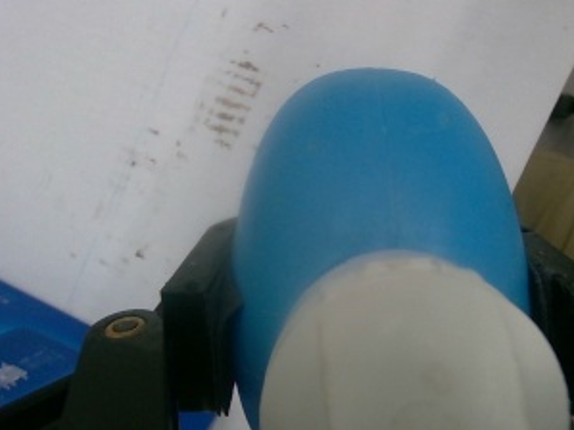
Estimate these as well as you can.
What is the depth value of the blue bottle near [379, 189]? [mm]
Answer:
approx. 76 millimeters
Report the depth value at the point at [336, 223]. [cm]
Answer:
approx. 7.4 centimeters
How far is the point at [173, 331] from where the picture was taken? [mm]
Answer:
approx. 76 millimeters
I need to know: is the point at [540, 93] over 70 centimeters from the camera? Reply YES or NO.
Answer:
NO
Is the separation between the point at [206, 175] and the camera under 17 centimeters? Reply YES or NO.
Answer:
NO
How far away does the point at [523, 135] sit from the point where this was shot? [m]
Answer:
approx. 0.320 meters
